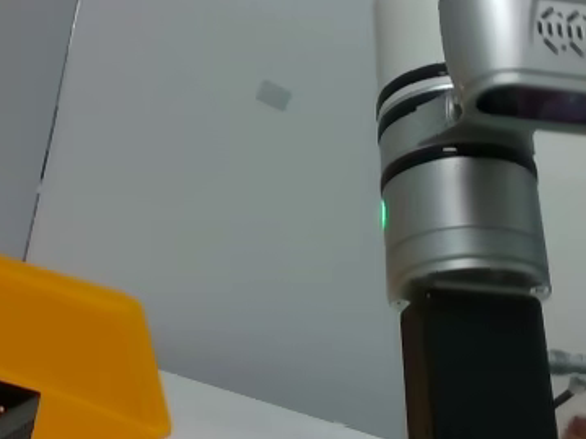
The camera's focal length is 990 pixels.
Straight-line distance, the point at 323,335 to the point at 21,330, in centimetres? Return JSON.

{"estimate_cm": 44.7}

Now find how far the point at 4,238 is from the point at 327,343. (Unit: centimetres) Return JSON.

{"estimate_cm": 31.7}

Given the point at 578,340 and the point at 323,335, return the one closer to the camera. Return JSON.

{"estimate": "point at 323,335"}

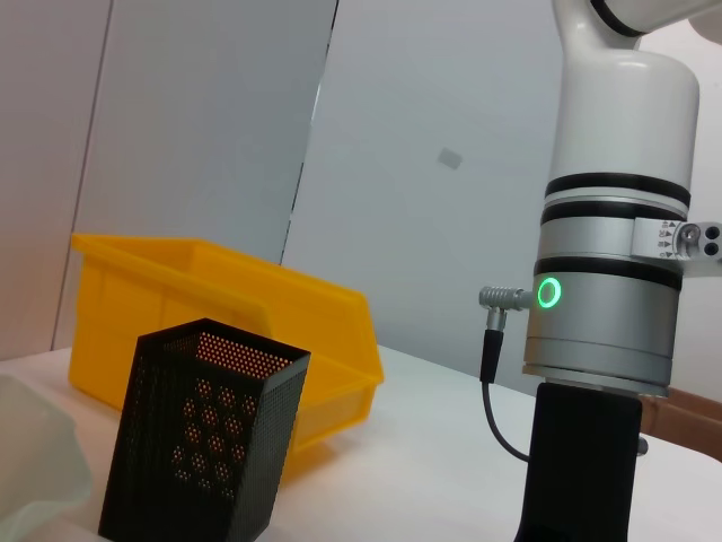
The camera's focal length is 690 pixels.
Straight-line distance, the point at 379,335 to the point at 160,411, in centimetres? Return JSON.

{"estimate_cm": 64.7}

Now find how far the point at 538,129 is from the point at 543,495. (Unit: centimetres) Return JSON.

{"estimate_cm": 71.0}

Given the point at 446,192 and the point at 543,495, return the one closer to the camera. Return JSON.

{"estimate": "point at 543,495"}

